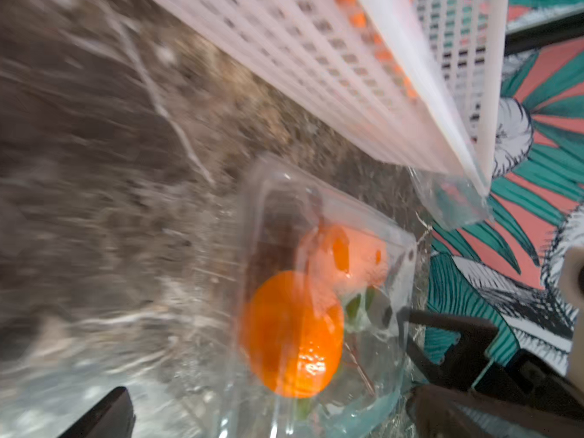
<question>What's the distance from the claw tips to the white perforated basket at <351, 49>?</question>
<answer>around 128 mm</answer>
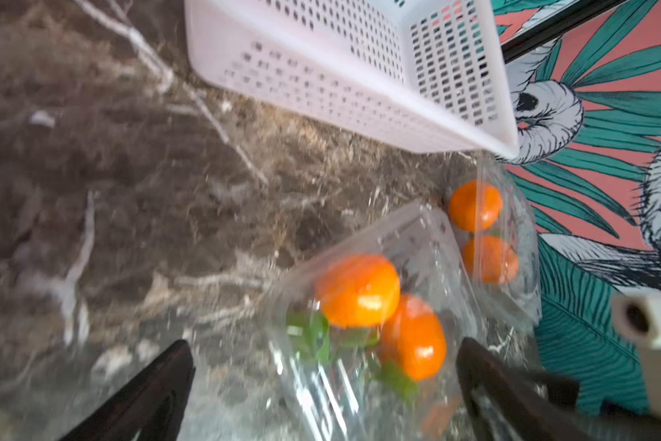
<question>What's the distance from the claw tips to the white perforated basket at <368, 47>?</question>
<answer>around 323 mm</answer>
